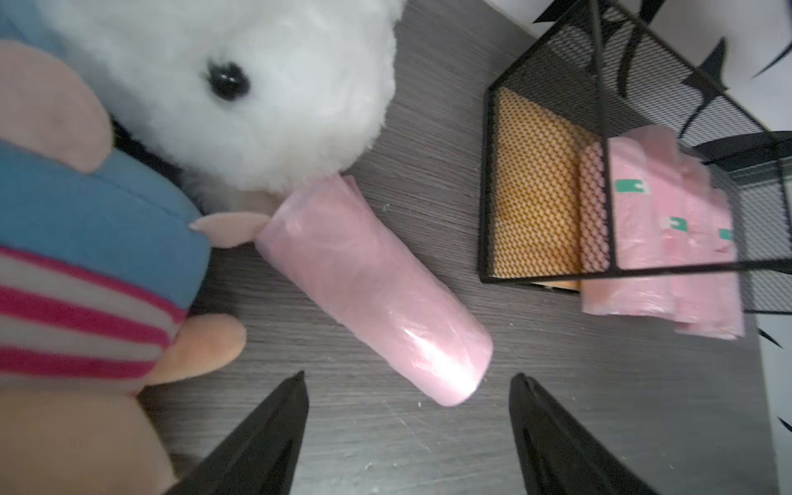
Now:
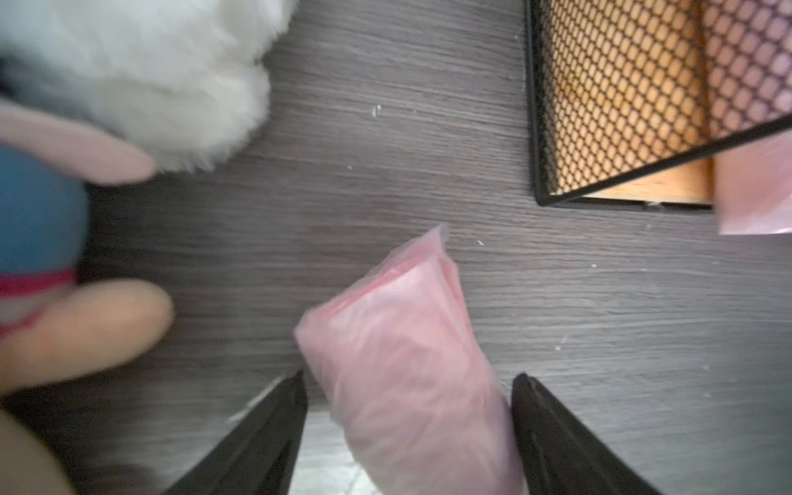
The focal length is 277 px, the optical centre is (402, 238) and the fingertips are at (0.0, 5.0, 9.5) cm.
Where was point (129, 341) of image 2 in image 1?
[224, 357]
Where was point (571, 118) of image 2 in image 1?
[504, 232]
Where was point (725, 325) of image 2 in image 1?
[585, 370]
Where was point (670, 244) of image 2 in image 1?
[557, 314]
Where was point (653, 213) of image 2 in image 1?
[548, 292]
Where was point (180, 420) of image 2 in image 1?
[224, 420]
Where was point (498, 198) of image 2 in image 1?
[456, 274]
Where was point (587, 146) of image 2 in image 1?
[510, 254]
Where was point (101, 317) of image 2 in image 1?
[215, 339]
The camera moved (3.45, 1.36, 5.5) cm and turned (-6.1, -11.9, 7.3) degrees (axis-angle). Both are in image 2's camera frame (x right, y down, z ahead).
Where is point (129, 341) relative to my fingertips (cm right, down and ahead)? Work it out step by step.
Same point in image 1: (224, 357)
Lens distortion: small
With the camera's turn undone = (224, 357) rotated by (6.1, 11.9, -7.3) degrees = (314, 329)
Shift in x = 314 - 129 = 185 px
Pixels from centre = 314 - 402 = -88 px
Depth = (focal length * move right - pixels from centre * move ahead) / shift = (277 * 3.45 - (-88) * 5.5) / 185 = (955.65 - (-484)) / 185 = 1439.65 / 185 = 7.8 cm
Right of the camera ~ -7.7 cm
Down from the camera ~ 2.7 cm
Offset = (right, down, depth) - fingertips = (-7.7, 2.7, 7.8) - (0.0, 5.0, 9.5) = (-7.7, -2.3, -1.7) cm
If I closed now, would that point be between the fingertips? no
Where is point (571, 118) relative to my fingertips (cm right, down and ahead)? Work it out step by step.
Same point in image 1: (504, 232)
Lens distortion: small, but non-square pixels can throw off triangulation
Estimated depth ~ 12.1 cm
Right of the camera ~ 7.3 cm
Down from the camera ~ -4.9 cm
Offset = (right, down, depth) - fingertips = (7.3, -4.9, 12.1) - (0.0, 5.0, 9.5) = (7.3, -9.9, 2.6) cm
If I closed now, would that point be between the fingertips? no
